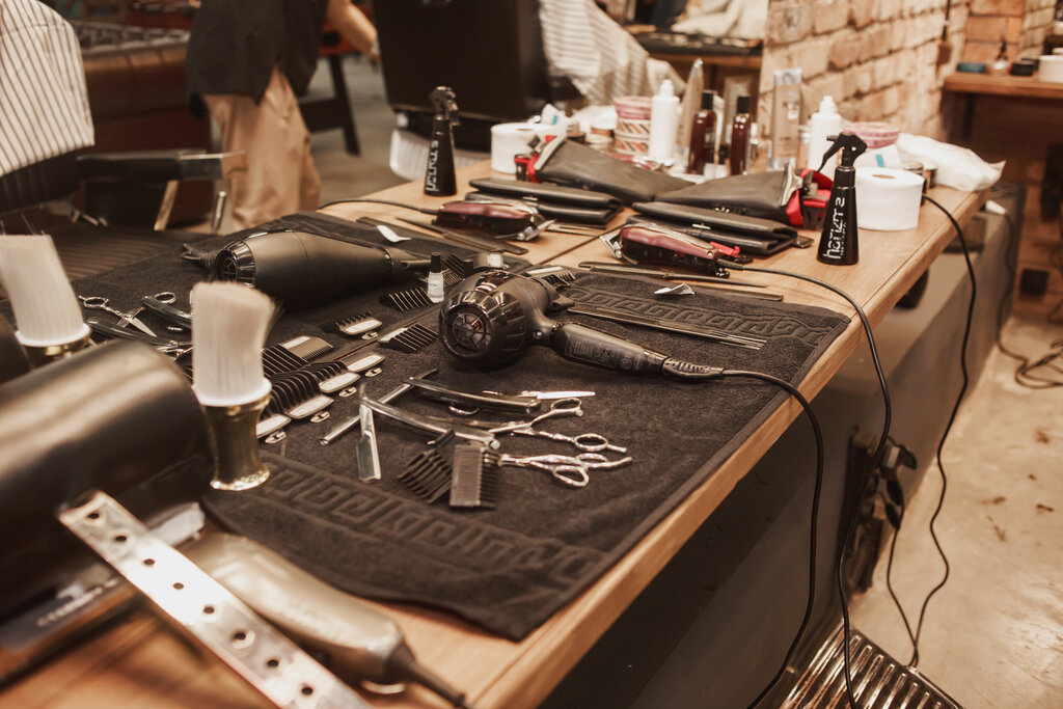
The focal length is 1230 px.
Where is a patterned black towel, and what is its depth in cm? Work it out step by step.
Location: (532, 503)
Edges: (293, 557), (845, 323)
Size in pixels = sqrt((845 - 293)^2 + (557 - 323)^2) = 600 px
Physical size ≈ 51.6 cm
Distance = focal length * physical size / size in pixels = 1230 * 51.6 / 600 = 105.8 cm
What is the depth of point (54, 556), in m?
0.924
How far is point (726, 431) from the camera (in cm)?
114.4
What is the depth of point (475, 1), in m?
2.439
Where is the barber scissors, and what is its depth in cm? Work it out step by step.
Location: (566, 466)
Edges: (498, 462), (630, 461)
Size in pixels = sqrt((630 - 498)^2 + (462 - 461)^2) = 132 px
Physical size ≈ 11.8 cm
Distance = focal length * physical size / size in pixels = 1230 * 11.8 / 132 = 110.0 cm
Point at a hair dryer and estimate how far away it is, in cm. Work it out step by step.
Location: (524, 322)
Edges: (443, 305), (717, 373)
Size in pixels = sqrt((717 - 443)^2 + (373 - 305)^2) = 282 px
Physical size ≈ 28.4 cm
Distance = focal length * physical size / size in pixels = 1230 * 28.4 / 282 = 123.9 cm
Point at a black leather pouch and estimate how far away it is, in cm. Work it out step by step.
Location: (596, 172)
Edges: (530, 158), (688, 183)
Size in pixels = sqrt((688 - 530)^2 + (183 - 158)^2) = 160 px
Physical size ≈ 23.3 cm
Distance = focal length * physical size / size in pixels = 1230 * 23.3 / 160 = 179.1 cm
